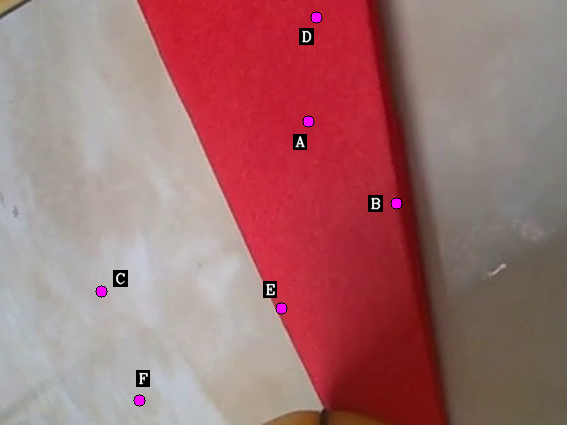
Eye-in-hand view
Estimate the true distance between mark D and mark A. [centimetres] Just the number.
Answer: 1.3
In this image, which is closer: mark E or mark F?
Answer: mark E
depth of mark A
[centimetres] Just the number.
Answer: 8.1
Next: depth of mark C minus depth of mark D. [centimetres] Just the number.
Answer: 7.7
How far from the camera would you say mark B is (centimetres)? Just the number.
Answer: 7.3
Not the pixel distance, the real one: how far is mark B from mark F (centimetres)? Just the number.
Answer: 10.1
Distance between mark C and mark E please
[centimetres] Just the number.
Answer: 7.0
